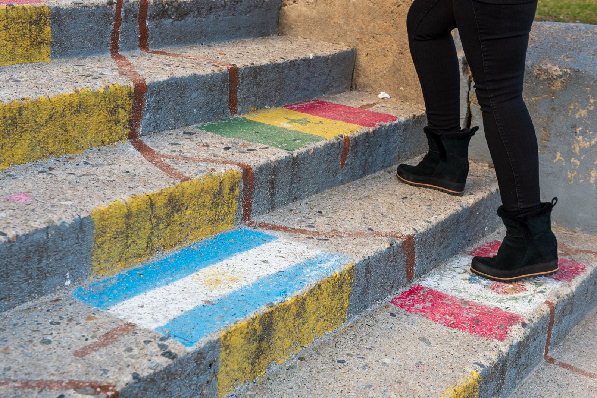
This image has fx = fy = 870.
Between pixel (316, 158) and pixel (152, 178), which is at greater depth? -> pixel (316, 158)
Is the black ankle boot at (522, 248) out past 3 metres from the camera? -> no
Judging from the image, how far is pixel (316, 158) from the black ankle boot at (522, 248)? Give it in metres. -> 0.65 metres
How far is pixel (566, 116) to pixel (372, 24)? Give it in metres. -> 0.77 metres
Compute the depth of pixel (372, 24) in camera coordinates. Give it in metres. -> 3.11 metres
If I'm looking through this camera, how far away is pixel (566, 116)? Give it in metres. -> 2.78 metres
